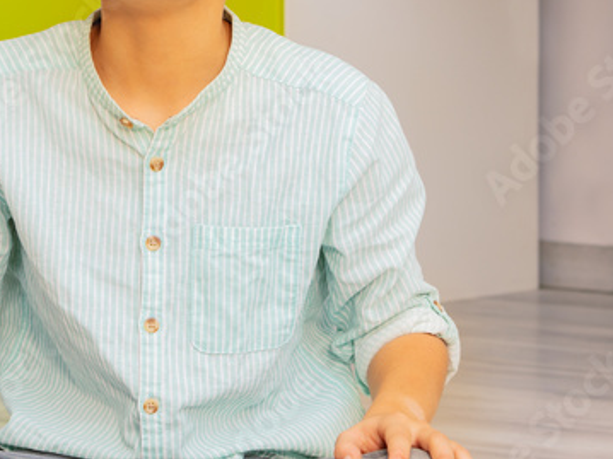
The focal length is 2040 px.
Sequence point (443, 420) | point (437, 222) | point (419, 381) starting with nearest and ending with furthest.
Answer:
point (419, 381), point (443, 420), point (437, 222)

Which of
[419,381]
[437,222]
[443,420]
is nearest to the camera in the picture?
[419,381]

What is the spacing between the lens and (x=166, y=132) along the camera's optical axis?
1369mm

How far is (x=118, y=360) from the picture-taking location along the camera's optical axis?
1354mm

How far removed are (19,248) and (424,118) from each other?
5.65 feet

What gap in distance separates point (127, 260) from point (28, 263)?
0.25 ft

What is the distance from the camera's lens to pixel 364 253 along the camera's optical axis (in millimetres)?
1394

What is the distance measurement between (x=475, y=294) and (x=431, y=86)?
0.34 metres

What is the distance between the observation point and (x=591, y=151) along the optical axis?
3.29 meters

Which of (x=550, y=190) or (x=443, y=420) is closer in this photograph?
(x=443, y=420)

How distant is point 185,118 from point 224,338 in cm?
15

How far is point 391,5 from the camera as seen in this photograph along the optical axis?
3.04 m

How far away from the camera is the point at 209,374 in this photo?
1358mm

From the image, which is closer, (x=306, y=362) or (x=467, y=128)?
(x=306, y=362)

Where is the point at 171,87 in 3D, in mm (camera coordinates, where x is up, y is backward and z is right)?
(95, -1378, -91)

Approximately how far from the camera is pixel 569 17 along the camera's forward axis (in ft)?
10.8

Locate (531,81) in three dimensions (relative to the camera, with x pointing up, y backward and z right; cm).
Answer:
(24, -329, 36)

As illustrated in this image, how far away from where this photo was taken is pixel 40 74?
1.39m

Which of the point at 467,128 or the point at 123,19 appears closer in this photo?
the point at 123,19

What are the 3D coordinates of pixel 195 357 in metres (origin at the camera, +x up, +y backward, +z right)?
(-0.08, -1.36, -0.07)

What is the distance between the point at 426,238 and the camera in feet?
10.2

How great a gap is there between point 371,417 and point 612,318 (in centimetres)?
175

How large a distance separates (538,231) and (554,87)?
0.77ft
